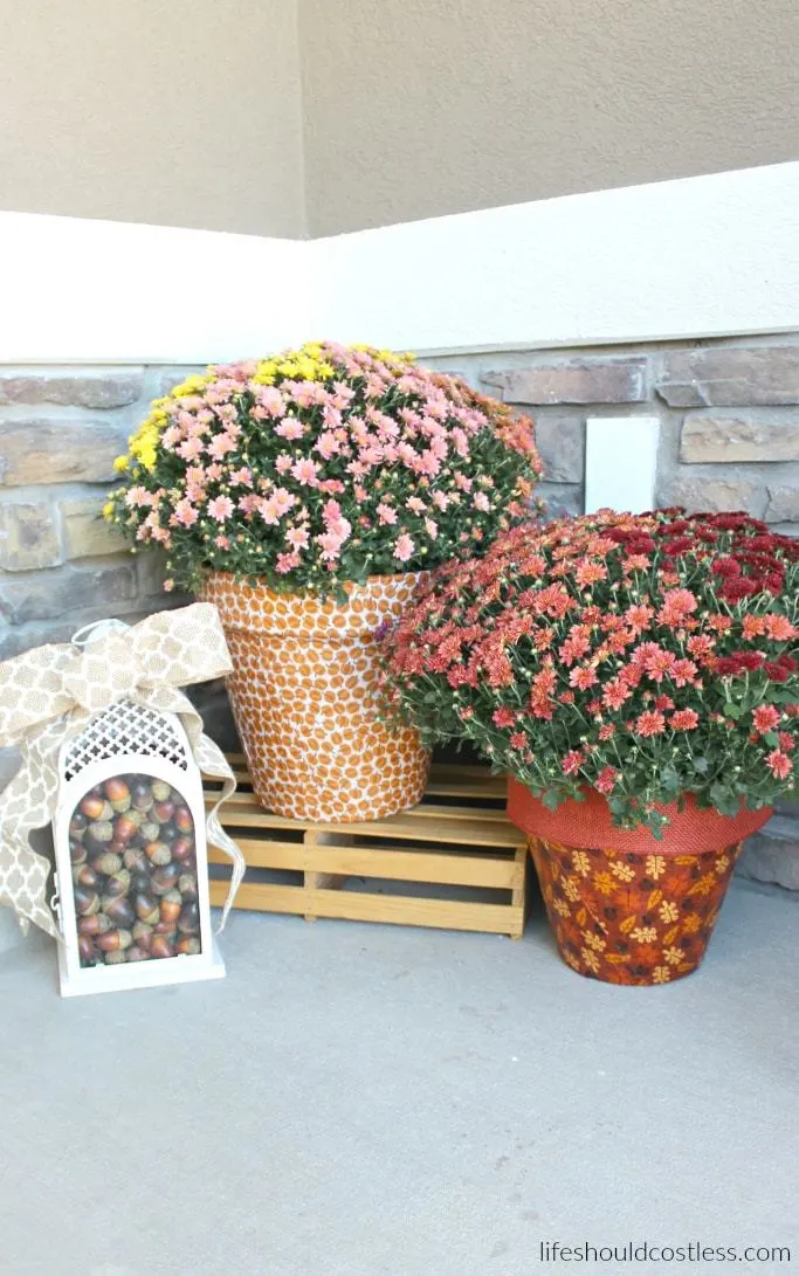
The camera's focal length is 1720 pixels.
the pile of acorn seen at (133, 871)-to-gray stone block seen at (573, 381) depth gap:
0.3 metres
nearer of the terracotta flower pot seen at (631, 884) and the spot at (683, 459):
the terracotta flower pot seen at (631, 884)
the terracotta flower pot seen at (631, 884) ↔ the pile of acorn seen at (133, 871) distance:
0.5 metres
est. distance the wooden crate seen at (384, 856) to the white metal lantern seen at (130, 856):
0.3 metres
